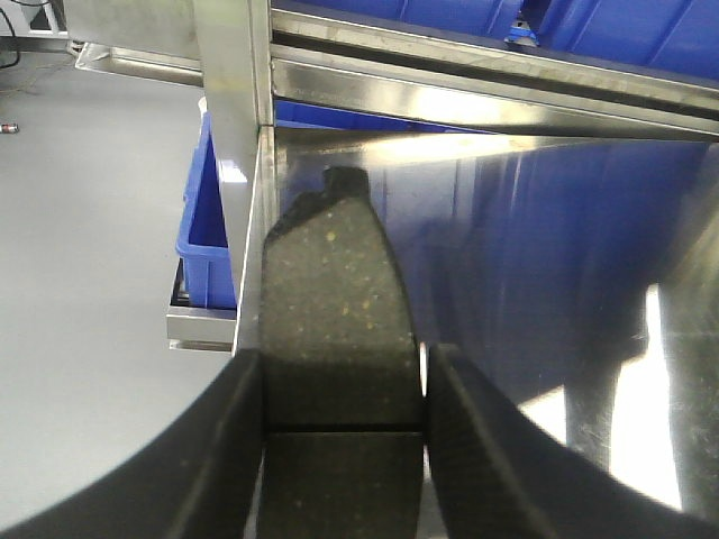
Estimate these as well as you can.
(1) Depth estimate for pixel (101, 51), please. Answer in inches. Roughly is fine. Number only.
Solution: 23
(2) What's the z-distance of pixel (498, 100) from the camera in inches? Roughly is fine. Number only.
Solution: 23
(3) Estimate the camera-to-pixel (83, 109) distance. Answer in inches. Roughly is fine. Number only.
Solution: 73
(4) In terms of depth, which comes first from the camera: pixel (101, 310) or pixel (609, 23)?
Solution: pixel (609, 23)
